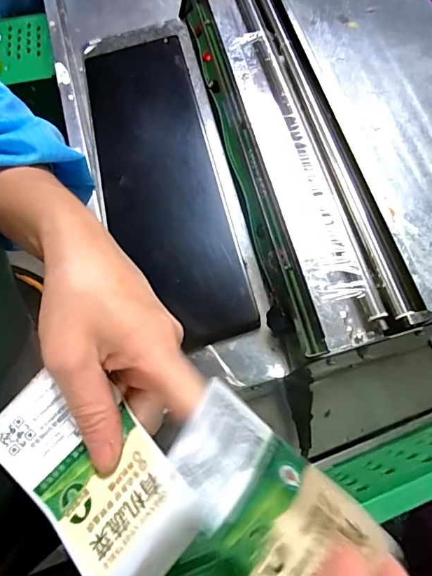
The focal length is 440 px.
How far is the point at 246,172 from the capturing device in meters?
0.444

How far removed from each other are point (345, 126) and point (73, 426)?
346 millimetres

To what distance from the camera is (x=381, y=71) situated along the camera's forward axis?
16.83 inches

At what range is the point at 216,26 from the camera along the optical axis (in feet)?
1.518

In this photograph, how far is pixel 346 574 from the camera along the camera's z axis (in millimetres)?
170

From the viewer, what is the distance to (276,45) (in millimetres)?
452

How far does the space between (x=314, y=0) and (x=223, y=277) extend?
0.356 meters

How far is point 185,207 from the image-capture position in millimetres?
450

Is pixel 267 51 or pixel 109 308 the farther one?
pixel 267 51

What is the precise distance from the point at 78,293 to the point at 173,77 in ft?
1.238

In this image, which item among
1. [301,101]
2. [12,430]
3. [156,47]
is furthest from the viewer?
[156,47]

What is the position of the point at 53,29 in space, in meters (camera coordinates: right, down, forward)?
(-0.261, -0.418, 0.662)

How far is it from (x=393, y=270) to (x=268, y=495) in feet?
0.754

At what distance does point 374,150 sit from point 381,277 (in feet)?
0.426

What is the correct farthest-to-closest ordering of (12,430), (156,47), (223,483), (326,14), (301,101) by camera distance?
(156,47) > (326,14) > (301,101) > (12,430) > (223,483)

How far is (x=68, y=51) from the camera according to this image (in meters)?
0.666

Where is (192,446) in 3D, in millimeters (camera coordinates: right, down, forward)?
(-9, 68, 217)

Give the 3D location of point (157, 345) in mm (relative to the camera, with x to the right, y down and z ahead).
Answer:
(-27, 25, 222)

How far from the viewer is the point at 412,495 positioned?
26.4 centimetres

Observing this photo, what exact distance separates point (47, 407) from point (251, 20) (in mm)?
459

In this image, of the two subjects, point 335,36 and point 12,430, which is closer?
point 12,430

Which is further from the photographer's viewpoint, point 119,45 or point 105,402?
point 119,45

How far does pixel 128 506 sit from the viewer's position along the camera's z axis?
23.1 centimetres
